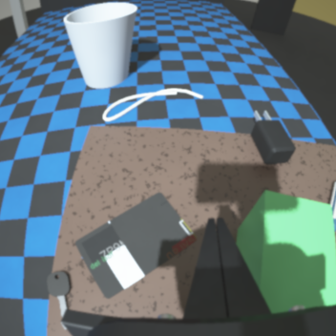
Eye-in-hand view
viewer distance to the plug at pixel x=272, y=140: 0.211m.
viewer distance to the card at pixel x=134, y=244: 0.176m.
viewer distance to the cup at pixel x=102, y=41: 0.238m.
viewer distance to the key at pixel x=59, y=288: 0.149m.
